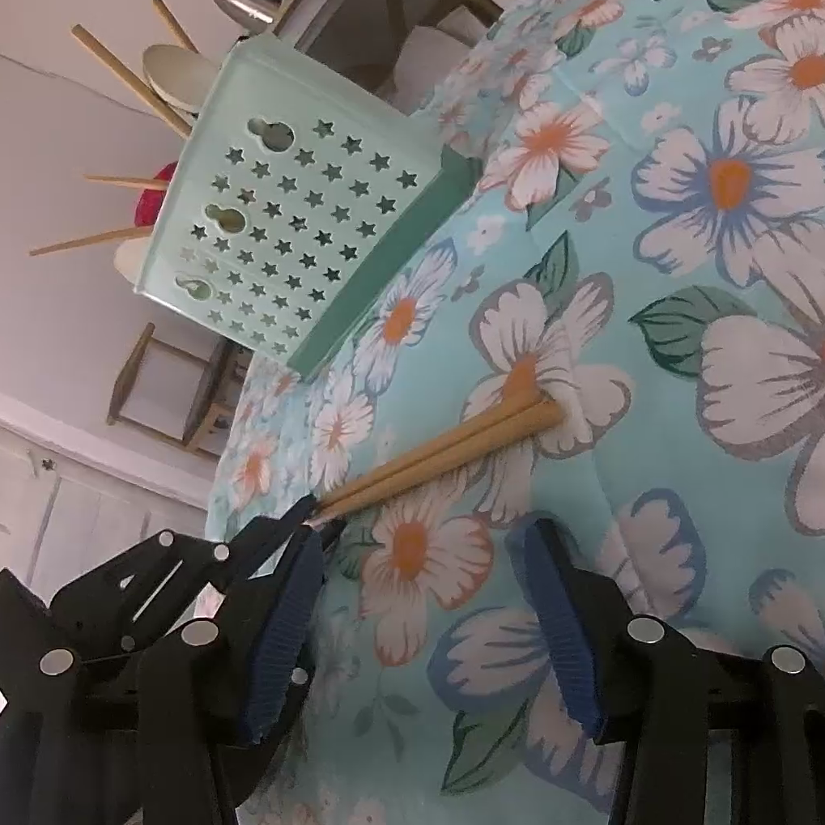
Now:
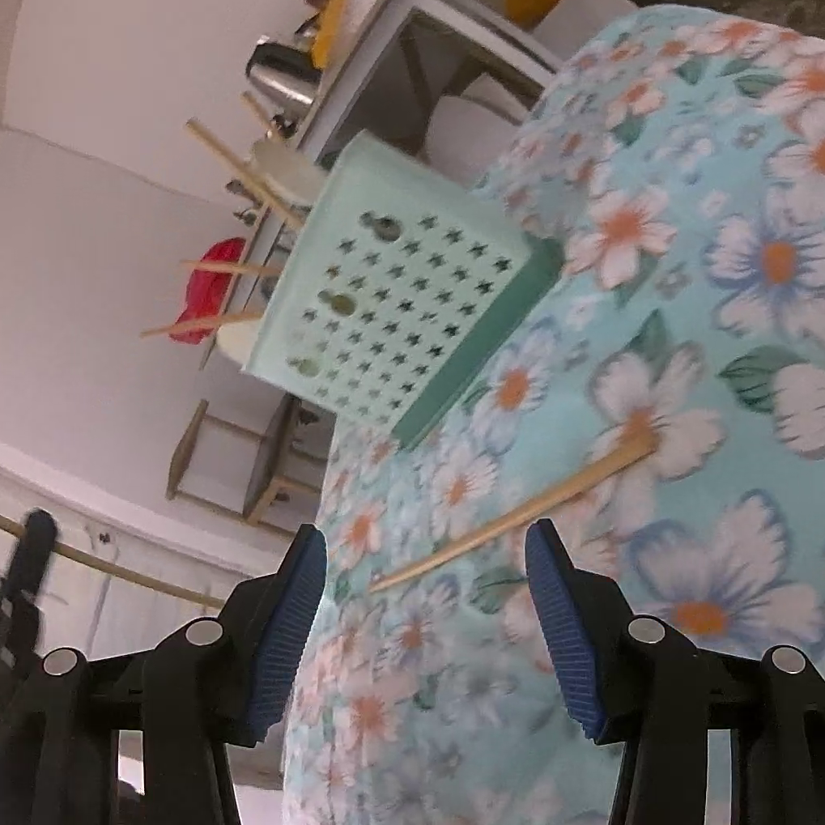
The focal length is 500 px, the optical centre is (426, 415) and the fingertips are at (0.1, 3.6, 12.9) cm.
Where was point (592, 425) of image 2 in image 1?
[473, 369]
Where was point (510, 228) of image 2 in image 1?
[423, 139]
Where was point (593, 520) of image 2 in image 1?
[464, 494]
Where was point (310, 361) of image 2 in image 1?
[200, 282]
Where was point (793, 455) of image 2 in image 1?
[719, 447]
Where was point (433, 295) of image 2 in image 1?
[328, 211]
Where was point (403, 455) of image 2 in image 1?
[300, 389]
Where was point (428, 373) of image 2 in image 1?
[325, 300]
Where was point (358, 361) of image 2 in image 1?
[249, 284]
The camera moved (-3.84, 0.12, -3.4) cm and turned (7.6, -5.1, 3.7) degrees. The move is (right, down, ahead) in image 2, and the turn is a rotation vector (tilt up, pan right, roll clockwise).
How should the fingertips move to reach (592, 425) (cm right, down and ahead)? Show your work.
Same point in image 1: (473, 369)
Lens distortion: too large to triangulate
Estimated depth ≈ 19.6 cm
Right of the camera ≈ 6.8 cm
Down from the camera ≈ 0.4 cm
Offset = (right, down, depth) − fingertips = (6.8, 0.4, 19.6) − (0.1, 3.6, 12.9) = (6.7, -3.2, 6.7) cm
If I closed now, would that point be between the fingertips? no
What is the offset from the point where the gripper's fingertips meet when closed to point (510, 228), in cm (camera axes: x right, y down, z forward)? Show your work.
Same point in image 1: (423, 139)
Lens distortion: too large to triangulate
Estimated depth ≈ 27.1 cm
Right of the camera ≈ 4.8 cm
Down from the camera ≈ -10.8 cm
Offset = (right, down, depth) − fingertips = (4.8, -10.8, 27.1) − (0.1, 3.6, 12.9) = (4.7, -14.4, 14.2) cm
If I closed now, would that point be between the fingertips? no
